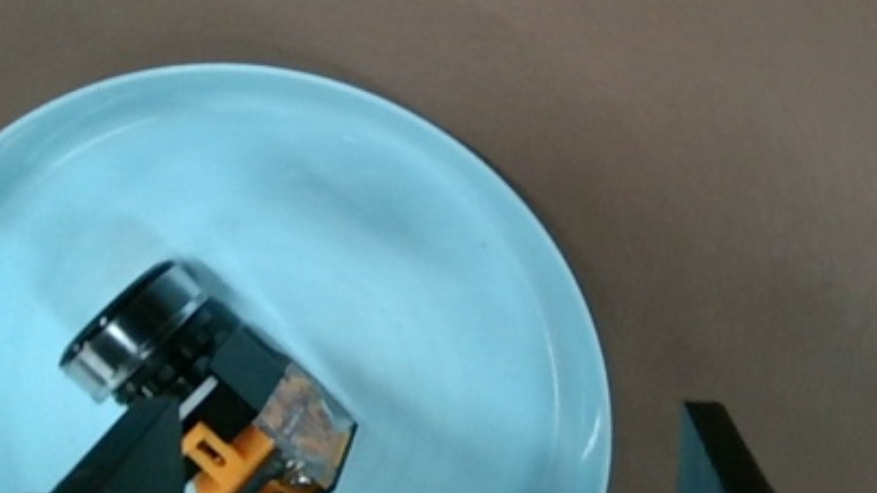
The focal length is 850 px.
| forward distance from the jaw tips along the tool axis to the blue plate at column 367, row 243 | 5.7 centimetres. |
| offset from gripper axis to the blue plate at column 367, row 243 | Left by 1.9 centimetres, up by 2.7 centimetres. |
